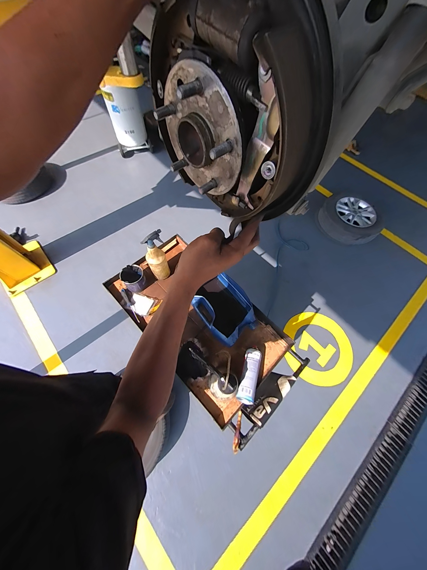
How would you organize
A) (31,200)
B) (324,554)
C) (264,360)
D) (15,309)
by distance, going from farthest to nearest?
(31,200)
(15,309)
(324,554)
(264,360)

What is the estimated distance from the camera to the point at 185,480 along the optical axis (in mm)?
1392

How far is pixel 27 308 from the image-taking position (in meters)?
1.76

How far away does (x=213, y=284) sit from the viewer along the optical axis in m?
1.00

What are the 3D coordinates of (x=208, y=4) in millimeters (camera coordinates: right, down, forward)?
(-5, -274, 197)

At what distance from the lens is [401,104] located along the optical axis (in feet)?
1.27

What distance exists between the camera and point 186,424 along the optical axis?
4.726 feet

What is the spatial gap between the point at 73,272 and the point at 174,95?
6.750 ft

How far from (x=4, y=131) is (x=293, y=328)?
187.5 centimetres

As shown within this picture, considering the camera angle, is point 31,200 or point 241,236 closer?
point 241,236

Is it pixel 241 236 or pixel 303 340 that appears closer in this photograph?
pixel 241 236

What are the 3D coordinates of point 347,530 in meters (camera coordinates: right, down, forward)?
(0.816, 1.494, 1.226)

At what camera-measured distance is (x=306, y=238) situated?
208.9cm

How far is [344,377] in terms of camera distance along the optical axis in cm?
154.2

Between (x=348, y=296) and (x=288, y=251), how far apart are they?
28.09 inches

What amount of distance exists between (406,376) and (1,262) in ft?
10.87

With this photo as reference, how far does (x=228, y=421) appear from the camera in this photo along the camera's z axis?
2.479ft

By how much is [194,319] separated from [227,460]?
3.971ft

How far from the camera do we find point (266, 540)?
4.840 ft

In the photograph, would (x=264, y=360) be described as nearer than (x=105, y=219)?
Yes

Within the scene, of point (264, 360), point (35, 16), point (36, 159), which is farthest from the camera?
point (264, 360)

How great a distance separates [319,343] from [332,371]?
0.728 feet

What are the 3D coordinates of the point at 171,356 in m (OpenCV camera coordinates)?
(-0.071, 0.121, 0.339)
